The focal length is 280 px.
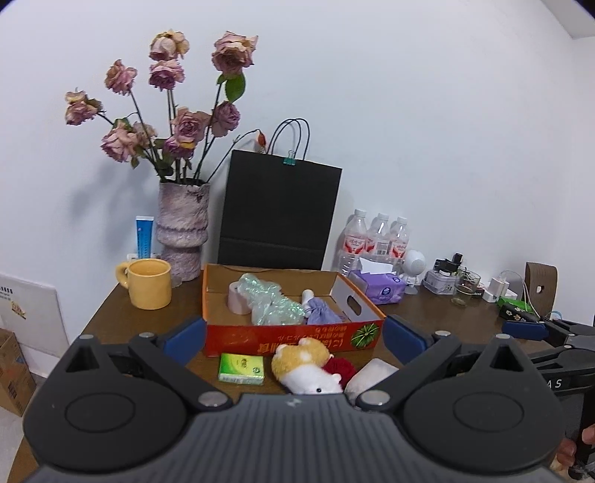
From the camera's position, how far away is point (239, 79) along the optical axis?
410 millimetres

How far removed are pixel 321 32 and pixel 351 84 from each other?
0.611 ft

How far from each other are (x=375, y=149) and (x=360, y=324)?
515 millimetres

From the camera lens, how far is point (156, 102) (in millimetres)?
595

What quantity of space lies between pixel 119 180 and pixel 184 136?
33.7 cm

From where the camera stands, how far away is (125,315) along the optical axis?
1.515 feet

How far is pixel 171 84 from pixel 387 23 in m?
0.693

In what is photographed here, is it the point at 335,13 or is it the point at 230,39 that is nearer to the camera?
the point at 230,39

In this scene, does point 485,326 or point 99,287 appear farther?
point 99,287

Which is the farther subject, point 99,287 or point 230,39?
point 99,287

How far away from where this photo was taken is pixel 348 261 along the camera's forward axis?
0.782 meters

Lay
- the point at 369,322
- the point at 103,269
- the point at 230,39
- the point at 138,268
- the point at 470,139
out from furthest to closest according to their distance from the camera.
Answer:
1. the point at 470,139
2. the point at 103,269
3. the point at 138,268
4. the point at 369,322
5. the point at 230,39

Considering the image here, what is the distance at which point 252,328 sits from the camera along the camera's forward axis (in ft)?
1.360

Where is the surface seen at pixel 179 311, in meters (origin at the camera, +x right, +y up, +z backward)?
(-0.238, -0.127, -0.527)

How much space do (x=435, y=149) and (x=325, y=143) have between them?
37.7 cm

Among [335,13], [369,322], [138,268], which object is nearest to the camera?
[369,322]

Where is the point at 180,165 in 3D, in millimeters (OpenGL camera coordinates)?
(-249, 183, -545)

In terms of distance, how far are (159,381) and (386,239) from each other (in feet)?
2.597

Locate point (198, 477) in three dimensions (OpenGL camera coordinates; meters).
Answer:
(-0.017, -0.040, -0.034)

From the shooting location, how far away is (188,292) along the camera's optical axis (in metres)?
0.613

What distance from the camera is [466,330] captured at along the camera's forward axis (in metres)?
0.634

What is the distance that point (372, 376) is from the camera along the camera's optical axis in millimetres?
379
